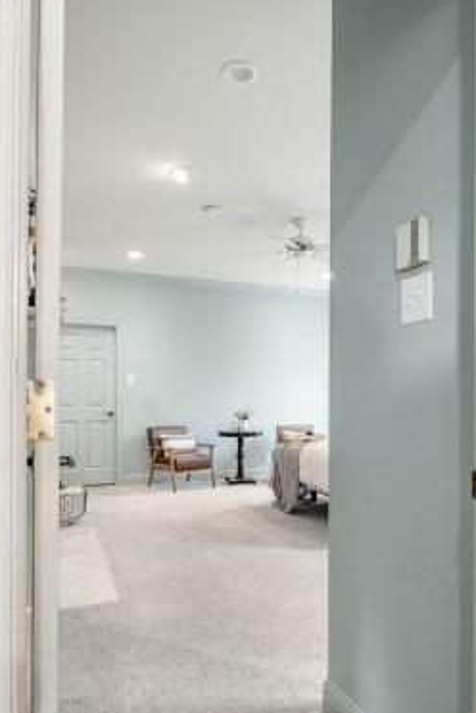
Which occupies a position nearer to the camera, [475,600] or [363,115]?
[475,600]

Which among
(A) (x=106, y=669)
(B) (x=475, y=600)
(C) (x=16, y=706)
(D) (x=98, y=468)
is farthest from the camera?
(D) (x=98, y=468)

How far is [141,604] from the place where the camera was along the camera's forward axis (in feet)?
10.1

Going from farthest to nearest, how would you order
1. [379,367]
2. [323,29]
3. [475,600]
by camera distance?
[323,29]
[379,367]
[475,600]

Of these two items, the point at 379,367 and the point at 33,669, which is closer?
the point at 33,669

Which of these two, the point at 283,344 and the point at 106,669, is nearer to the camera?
the point at 106,669

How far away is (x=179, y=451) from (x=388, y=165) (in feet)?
20.0

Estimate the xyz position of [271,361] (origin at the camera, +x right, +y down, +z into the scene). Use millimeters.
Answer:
(544, 125, 8649)

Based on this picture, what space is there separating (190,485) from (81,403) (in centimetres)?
180

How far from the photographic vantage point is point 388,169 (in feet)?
5.45

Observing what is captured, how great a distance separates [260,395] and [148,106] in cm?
552

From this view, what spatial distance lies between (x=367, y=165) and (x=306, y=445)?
405 cm

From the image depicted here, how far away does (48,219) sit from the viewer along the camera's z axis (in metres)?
0.88

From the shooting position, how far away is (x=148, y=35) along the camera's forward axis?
9.42ft

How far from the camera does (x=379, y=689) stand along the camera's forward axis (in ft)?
5.25

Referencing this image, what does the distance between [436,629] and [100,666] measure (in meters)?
1.58

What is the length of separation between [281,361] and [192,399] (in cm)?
149

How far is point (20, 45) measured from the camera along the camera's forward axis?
77 centimetres

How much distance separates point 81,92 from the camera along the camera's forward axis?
341cm

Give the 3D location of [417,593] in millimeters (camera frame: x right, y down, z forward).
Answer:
(481, 636, 1447)

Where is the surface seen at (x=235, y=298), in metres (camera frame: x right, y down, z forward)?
(0.00, -0.79, 8.50)

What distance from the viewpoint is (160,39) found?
9.50ft

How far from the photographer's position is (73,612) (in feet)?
9.70
